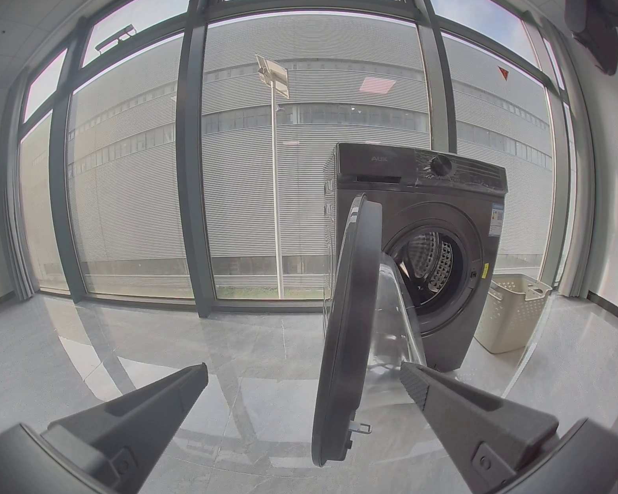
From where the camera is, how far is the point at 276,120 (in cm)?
105.6

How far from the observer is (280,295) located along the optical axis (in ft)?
4.224

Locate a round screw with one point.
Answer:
(128, 460)

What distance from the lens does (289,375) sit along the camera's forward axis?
750 mm

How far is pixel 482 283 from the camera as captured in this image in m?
0.587

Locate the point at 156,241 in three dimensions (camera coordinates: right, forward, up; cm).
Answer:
(-102.8, 118.4, 5.4)

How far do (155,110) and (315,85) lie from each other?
1.020 metres

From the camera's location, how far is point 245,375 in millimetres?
740

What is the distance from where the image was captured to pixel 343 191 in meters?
0.516

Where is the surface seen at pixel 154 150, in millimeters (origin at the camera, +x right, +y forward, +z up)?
(-968, 1043, 633)

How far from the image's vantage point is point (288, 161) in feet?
3.649

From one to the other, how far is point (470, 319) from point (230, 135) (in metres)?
1.465

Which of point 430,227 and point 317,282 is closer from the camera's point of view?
point 430,227

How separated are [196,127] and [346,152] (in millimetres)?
1016

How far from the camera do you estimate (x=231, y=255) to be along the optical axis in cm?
123.4

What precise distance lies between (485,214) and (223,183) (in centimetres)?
125.5

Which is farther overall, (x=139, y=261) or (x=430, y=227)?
(x=139, y=261)

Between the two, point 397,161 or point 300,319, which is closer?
point 397,161
